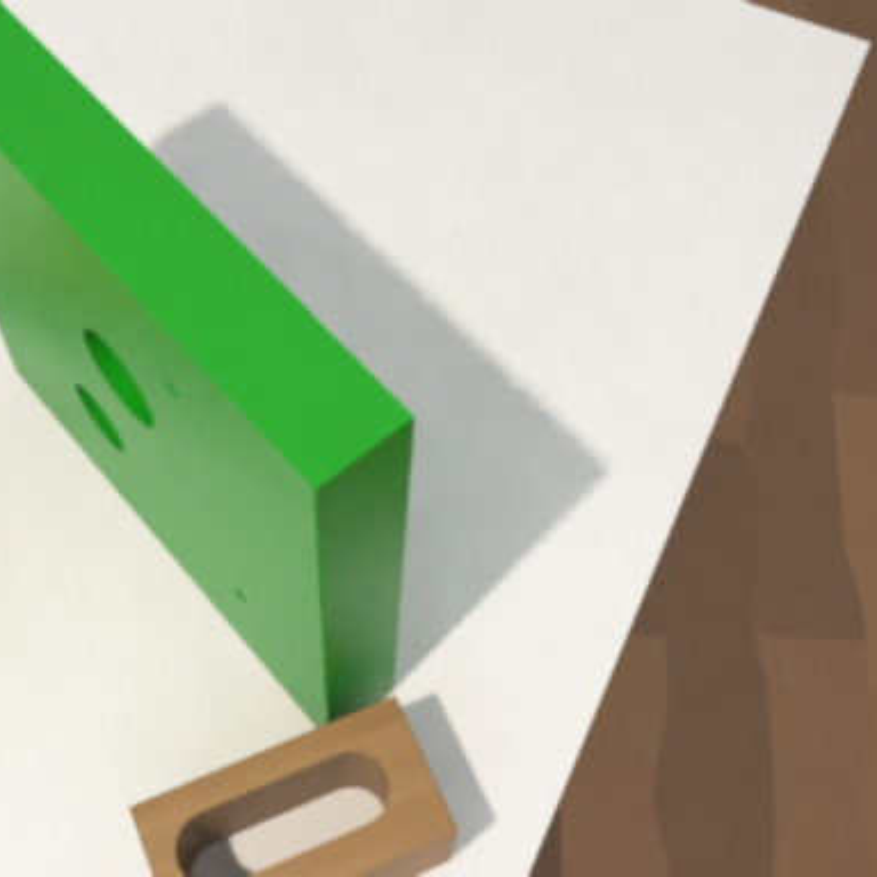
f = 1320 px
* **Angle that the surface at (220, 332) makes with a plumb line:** 90°
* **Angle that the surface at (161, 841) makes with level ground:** 0°
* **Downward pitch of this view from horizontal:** 60°
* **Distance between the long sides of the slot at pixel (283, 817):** 2.0 cm
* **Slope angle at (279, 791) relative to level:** 89°
